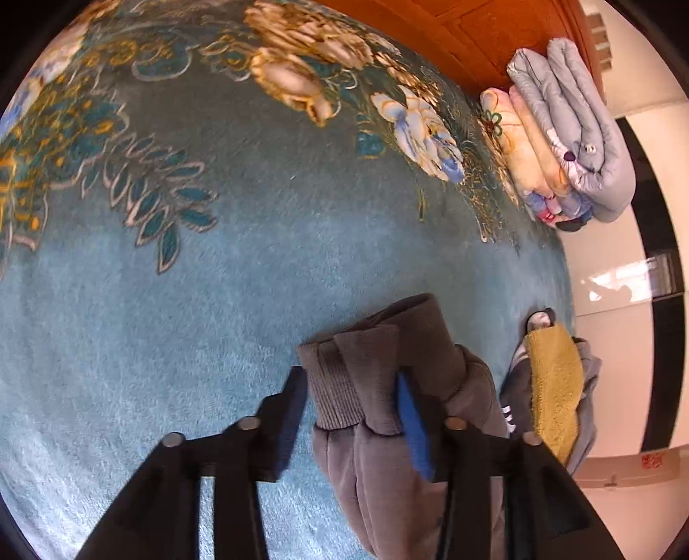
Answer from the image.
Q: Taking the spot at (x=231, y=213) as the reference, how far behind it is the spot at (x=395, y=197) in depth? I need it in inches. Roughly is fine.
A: 4
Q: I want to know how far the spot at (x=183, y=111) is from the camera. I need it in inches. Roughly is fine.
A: 5
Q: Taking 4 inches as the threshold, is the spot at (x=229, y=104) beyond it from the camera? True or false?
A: True
